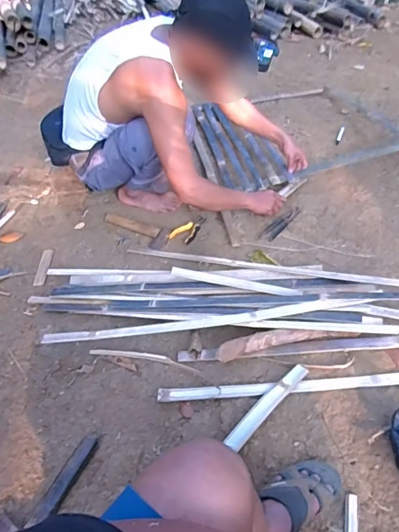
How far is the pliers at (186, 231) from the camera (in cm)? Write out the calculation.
Edge pixels: (168, 233), (198, 233)
Real span parallel to the image plane ≈ 10.4 cm
Apparent span = 198 - 168 = 30 px
Focal length ≈ 420 px
Depth = focal length × real span / apparent span = 420 × 10.4 / 30 = 145.6 cm
